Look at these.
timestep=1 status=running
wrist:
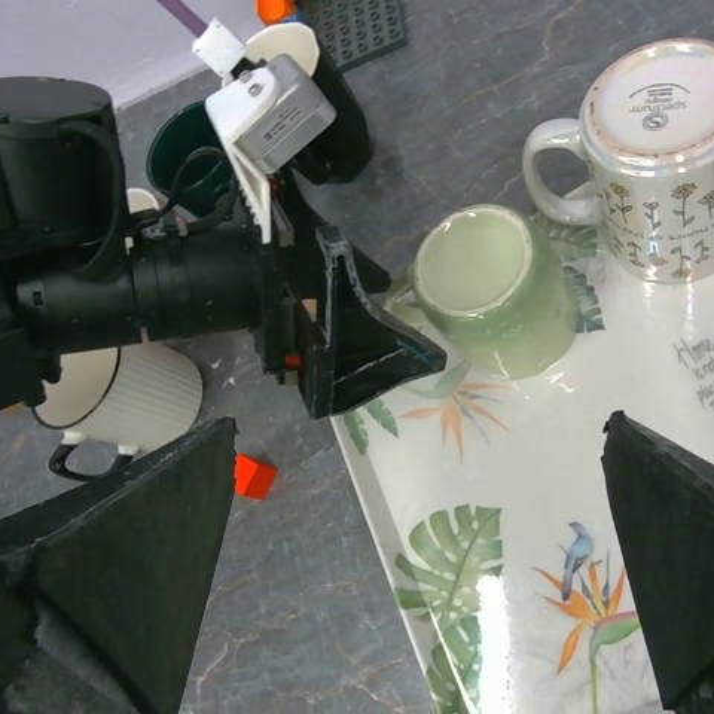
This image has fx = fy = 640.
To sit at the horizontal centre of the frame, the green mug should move left.
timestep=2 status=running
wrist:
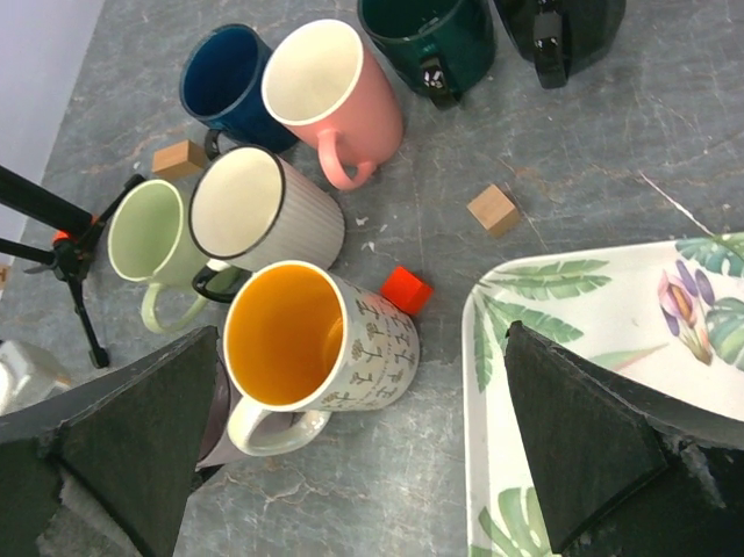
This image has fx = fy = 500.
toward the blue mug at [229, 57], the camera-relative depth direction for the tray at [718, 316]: farther
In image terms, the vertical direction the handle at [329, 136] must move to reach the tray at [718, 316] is down.
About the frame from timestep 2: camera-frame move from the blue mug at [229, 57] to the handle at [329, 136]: 3.9 inches to the right, 4.0 inches down and 4.1 inches back
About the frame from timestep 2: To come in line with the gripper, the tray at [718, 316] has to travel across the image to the left.
